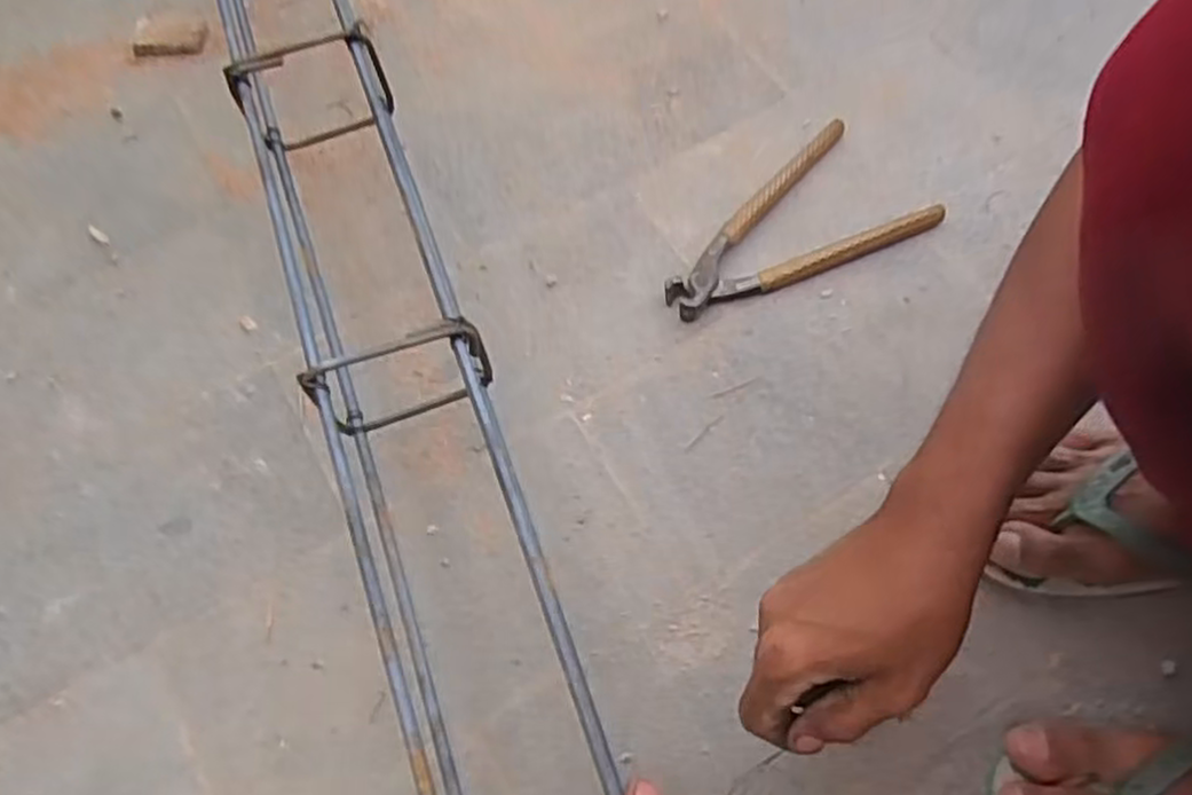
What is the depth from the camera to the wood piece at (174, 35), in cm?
75.8
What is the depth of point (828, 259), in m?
0.62
